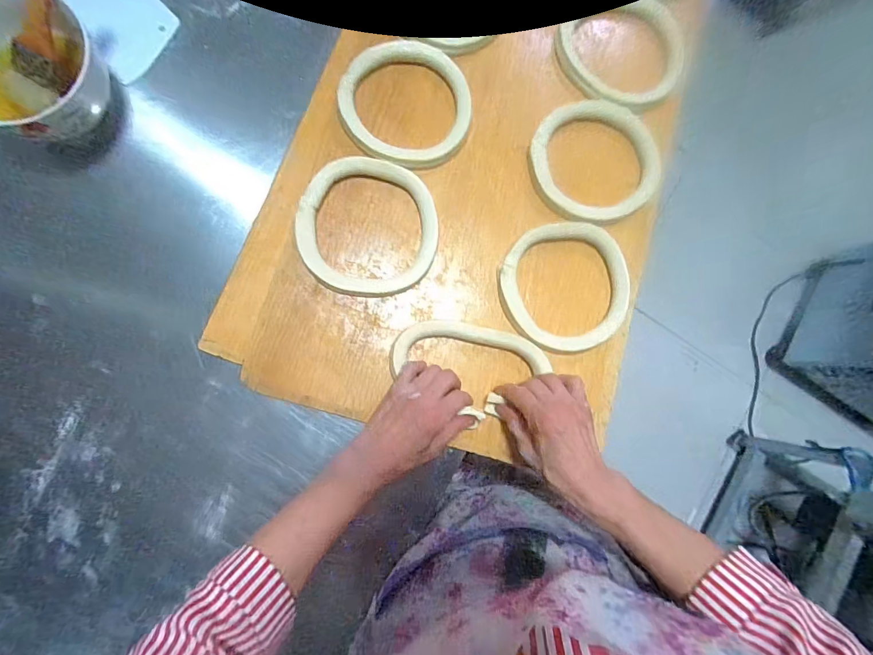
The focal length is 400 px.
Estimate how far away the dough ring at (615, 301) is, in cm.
46.3
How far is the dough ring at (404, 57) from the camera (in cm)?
49.1
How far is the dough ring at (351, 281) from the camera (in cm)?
45.1
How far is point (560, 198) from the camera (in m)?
0.48
